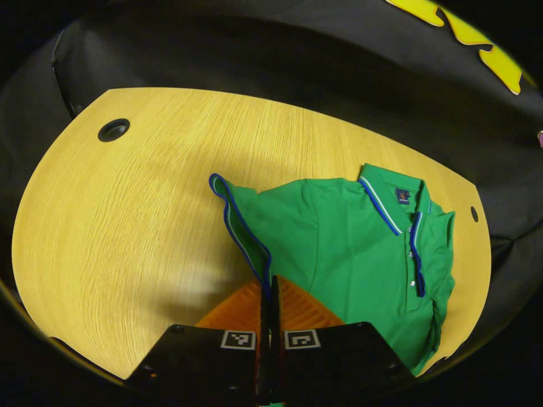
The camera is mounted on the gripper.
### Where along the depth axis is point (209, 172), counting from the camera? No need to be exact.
18cm

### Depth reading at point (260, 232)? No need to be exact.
17cm

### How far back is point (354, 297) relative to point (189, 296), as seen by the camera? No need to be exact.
3cm

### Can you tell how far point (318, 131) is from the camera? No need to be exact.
25cm

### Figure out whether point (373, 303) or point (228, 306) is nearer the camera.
Point (228, 306)

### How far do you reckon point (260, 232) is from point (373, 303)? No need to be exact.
17cm

